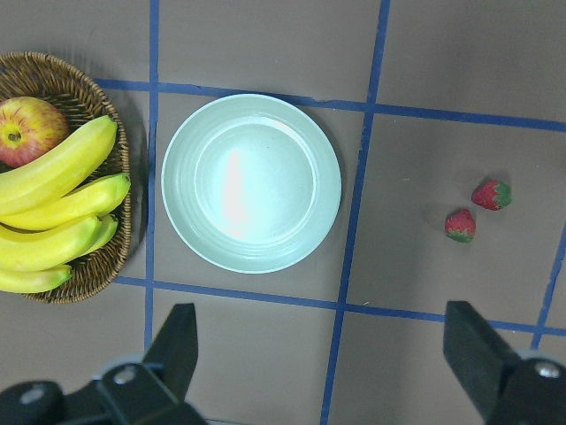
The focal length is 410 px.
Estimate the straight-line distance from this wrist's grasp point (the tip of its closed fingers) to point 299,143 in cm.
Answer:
31.0

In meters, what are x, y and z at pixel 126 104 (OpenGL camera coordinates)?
(-0.182, 0.120, -0.460)

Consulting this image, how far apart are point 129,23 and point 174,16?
0.050m

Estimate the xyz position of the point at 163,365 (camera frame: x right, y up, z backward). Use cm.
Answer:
(-3.4, -4.1, -10.9)

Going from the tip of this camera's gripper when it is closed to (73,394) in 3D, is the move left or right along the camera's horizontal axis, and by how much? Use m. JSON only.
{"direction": "left", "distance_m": 0.065}

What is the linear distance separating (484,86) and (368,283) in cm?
25.1

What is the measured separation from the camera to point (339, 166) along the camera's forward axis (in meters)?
0.461

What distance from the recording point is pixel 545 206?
18.05 inches

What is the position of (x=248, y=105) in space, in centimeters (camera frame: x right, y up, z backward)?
(-4.3, 11.1, -43.4)

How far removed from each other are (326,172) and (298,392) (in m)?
0.294

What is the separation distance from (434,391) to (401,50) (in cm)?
41.3

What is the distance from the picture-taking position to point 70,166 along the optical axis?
0.401 metres

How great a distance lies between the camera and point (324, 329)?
0.512 metres

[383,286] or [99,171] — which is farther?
[383,286]

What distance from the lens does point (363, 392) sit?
532 millimetres

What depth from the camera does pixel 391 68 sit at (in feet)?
1.419

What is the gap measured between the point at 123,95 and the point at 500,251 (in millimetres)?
462

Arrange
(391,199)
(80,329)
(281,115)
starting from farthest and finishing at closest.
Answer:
(80,329) > (391,199) > (281,115)

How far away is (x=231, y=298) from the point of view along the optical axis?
51.1 cm

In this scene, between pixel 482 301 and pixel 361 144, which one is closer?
pixel 361 144

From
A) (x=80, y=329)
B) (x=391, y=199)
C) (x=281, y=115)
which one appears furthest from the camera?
(x=80, y=329)

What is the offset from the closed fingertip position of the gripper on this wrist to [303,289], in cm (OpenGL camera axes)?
(0.5, -5.5, -34.2)

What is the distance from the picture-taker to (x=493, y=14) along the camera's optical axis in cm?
41.3

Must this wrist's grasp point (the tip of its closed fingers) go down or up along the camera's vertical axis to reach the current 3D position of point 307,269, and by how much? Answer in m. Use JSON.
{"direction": "down", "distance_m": 0.031}

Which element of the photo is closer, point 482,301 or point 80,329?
point 482,301

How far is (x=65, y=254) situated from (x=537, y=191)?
507mm

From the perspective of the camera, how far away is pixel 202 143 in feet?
1.484
